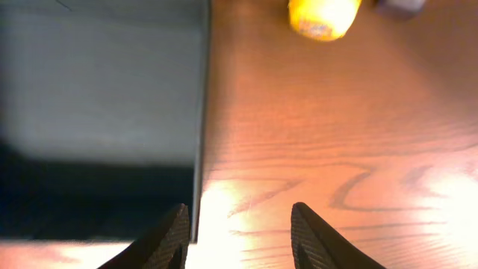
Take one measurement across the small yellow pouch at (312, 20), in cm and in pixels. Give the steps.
True size ≈ 5.5 cm
Edge pixels: (289, 20), (353, 20)
Apparent size = 353 - 289 = 64 px
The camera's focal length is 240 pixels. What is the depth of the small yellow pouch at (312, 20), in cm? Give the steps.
Distance from the camera = focal length * true size / apparent size = 240 * 5.5 / 64 = 20.6 cm
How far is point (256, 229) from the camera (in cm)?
27.9
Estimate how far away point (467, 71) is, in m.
0.276
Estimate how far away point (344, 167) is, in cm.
27.9
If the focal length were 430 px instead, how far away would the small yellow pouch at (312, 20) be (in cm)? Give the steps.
Distance from the camera = focal length * true size / apparent size = 430 * 5.5 / 64 = 37.0 cm
